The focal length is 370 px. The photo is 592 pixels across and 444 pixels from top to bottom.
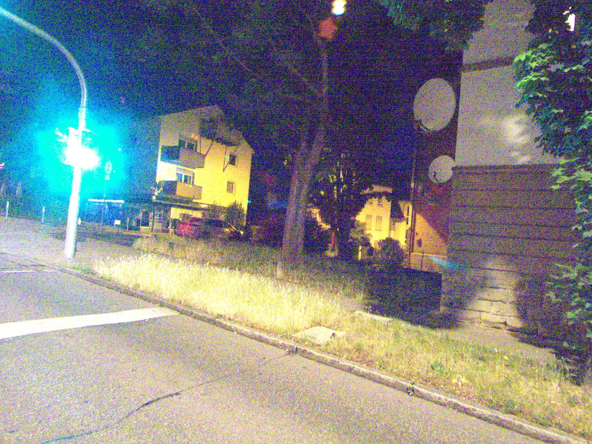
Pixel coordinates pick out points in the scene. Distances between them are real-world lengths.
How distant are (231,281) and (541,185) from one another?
6328mm

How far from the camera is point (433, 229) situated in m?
20.4

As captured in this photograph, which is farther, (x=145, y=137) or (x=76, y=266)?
(x=145, y=137)

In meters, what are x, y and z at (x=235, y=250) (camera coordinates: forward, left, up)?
(14.38, 2.33, -1.07)

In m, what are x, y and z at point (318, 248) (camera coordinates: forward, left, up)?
(21.80, -1.39, -1.51)

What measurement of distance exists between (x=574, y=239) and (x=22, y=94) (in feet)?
96.8

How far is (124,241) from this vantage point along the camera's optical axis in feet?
48.4

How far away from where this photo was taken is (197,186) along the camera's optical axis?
3194 centimetres

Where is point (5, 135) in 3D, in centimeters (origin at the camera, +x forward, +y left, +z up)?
(2352, 1758, 502)

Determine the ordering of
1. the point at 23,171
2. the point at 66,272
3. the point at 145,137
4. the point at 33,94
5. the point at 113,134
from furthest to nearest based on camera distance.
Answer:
the point at 23,171
the point at 113,134
the point at 145,137
the point at 33,94
the point at 66,272

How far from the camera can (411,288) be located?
33.7ft

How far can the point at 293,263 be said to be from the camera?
38.3ft

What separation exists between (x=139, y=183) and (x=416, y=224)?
22.6 meters

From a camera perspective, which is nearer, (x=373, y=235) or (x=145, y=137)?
(x=145, y=137)

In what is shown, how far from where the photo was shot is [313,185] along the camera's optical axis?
1236cm

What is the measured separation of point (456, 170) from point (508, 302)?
102 inches

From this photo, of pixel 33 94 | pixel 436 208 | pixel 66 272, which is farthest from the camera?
pixel 33 94

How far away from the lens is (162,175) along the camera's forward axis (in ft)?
99.9

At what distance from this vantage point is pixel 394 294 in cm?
909

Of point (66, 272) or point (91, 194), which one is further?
point (91, 194)

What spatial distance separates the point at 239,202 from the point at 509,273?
3293 cm

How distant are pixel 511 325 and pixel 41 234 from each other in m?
15.6

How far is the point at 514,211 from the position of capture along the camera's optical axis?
21.3ft
